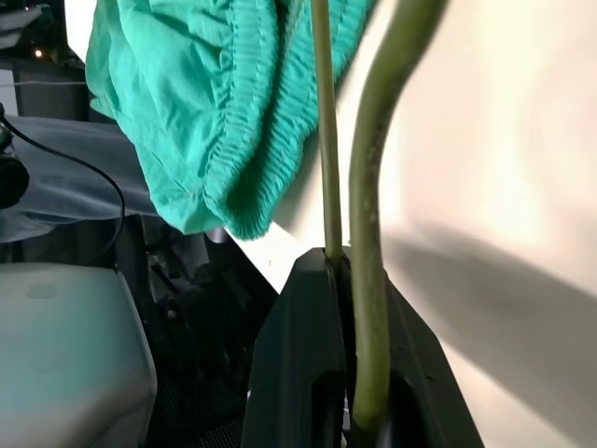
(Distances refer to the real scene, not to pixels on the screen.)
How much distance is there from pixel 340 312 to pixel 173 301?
0.285 m

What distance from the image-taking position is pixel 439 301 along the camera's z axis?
4.13 inches

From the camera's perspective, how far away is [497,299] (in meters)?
0.092

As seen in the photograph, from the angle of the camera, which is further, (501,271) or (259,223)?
(259,223)

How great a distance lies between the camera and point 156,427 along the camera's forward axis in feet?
0.951

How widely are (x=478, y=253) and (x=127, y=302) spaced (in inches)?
10.88

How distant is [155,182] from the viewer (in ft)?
0.746

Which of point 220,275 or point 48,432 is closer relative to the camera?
point 48,432

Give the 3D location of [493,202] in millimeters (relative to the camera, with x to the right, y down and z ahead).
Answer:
(49, -6, 89)

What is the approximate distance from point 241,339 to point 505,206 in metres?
0.272

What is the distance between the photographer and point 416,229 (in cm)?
10.7

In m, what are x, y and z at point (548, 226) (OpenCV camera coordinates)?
(0.057, 0.000, 0.082)

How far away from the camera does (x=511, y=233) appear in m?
0.088

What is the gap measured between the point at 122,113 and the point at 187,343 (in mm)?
189

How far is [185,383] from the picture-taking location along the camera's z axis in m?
0.305

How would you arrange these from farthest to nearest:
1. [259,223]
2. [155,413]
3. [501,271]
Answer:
[155,413] > [259,223] > [501,271]

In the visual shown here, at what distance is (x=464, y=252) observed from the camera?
9.7cm

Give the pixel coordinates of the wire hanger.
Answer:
(372,188)
